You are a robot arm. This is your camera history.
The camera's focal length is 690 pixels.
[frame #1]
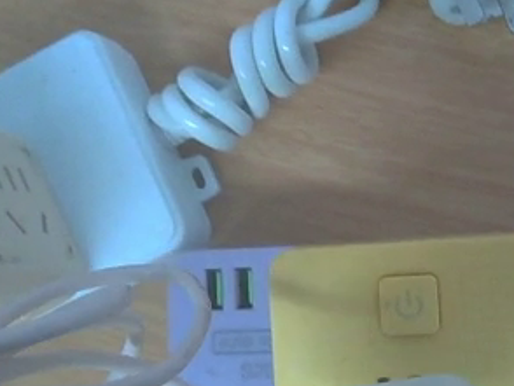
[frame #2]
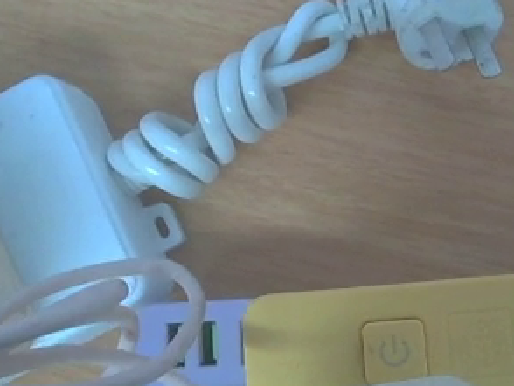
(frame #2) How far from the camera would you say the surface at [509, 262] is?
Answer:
~8.3 inches
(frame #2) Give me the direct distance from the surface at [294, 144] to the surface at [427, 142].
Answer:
~1.7 inches
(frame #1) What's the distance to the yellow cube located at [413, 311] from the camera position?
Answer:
~5.3 inches
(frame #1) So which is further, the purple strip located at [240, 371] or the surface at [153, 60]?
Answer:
The surface at [153, 60]
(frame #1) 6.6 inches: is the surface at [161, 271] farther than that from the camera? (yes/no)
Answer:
Yes
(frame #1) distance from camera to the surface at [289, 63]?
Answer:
~8.5 inches
